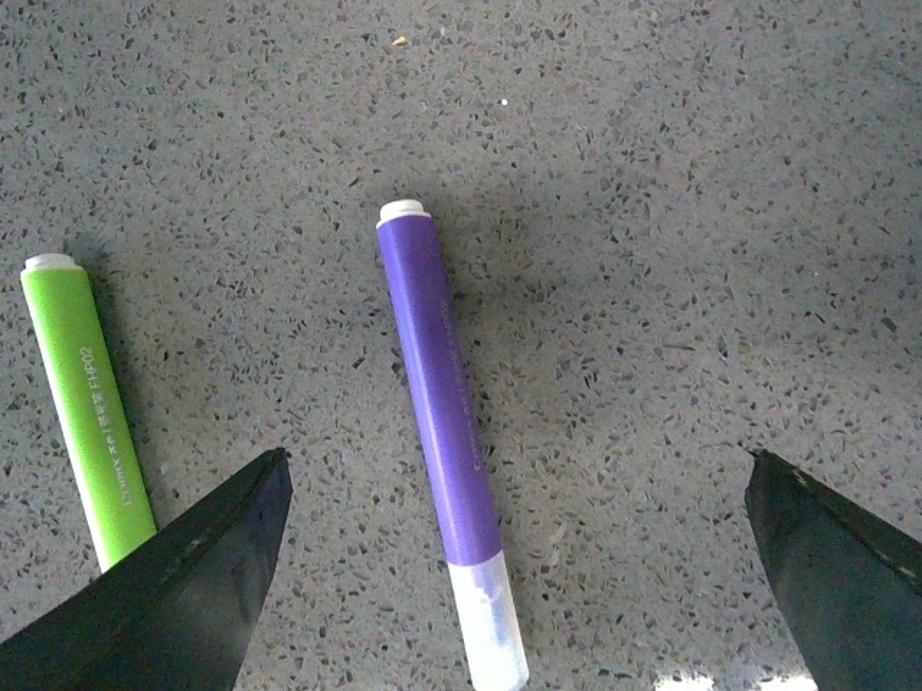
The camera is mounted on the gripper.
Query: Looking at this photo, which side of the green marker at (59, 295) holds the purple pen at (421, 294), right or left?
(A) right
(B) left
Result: A
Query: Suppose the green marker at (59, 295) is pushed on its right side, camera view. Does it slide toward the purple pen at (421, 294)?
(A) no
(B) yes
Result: A
